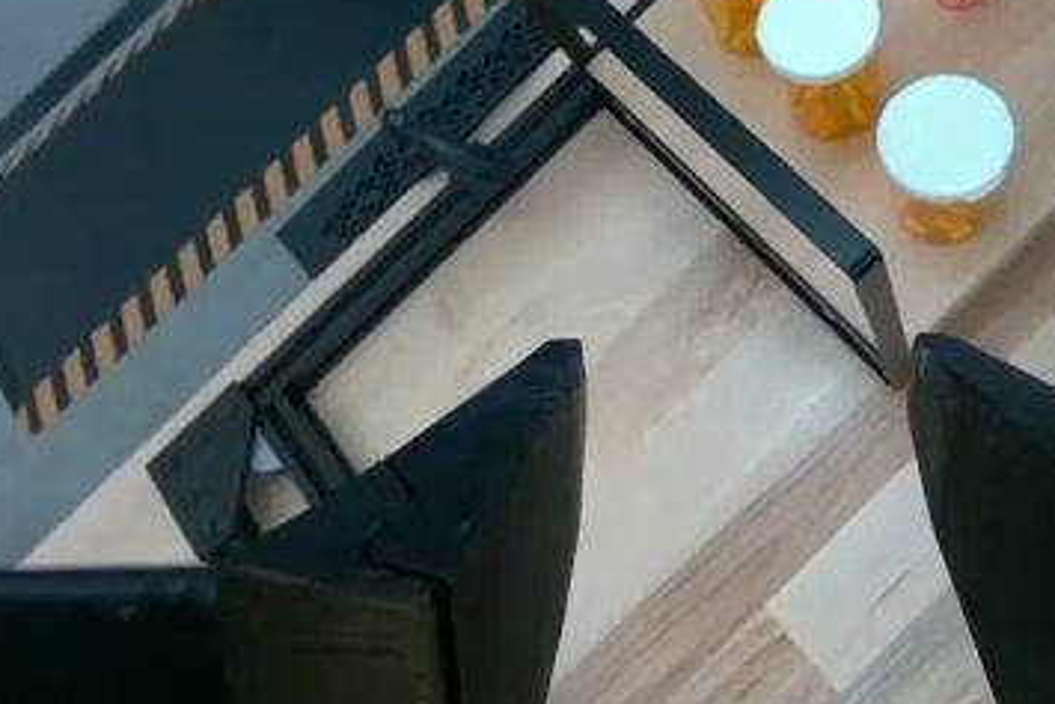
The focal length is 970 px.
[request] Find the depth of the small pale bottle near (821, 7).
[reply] 356 mm.
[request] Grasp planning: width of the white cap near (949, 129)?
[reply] 45 mm.
